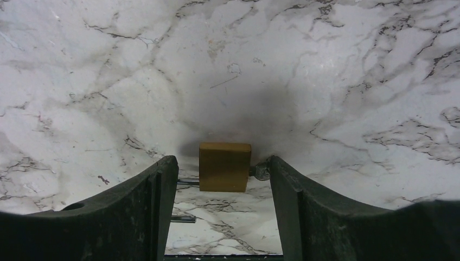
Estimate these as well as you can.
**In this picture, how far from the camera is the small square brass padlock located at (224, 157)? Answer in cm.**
14.3

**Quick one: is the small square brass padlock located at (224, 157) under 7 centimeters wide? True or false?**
true

